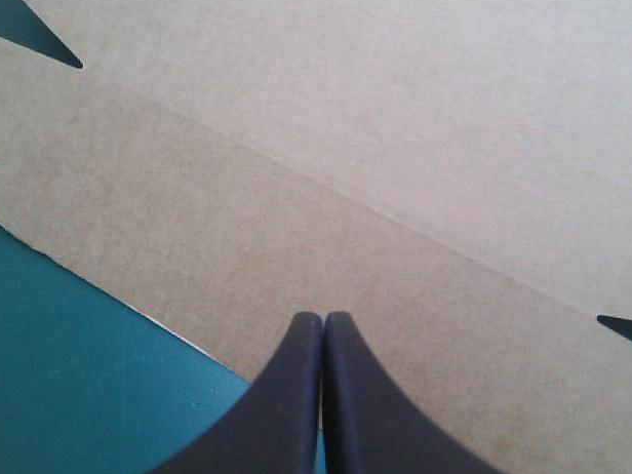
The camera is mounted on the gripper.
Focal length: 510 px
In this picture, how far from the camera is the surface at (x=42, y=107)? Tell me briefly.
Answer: The estimated depth of the surface at (x=42, y=107) from the camera is 301 mm.
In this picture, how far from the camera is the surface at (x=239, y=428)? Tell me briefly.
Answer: The estimated depth of the surface at (x=239, y=428) from the camera is 73 mm.
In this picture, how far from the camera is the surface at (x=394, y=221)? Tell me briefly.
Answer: The estimated depth of the surface at (x=394, y=221) from the camera is 262 mm.
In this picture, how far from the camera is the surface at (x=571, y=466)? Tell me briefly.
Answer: The estimated depth of the surface at (x=571, y=466) from the camera is 221 mm.
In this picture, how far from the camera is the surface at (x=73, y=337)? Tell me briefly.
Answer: The estimated depth of the surface at (x=73, y=337) from the camera is 257 mm.
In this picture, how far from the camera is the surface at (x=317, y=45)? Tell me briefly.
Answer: The estimated depth of the surface at (x=317, y=45) from the camera is 300 mm.
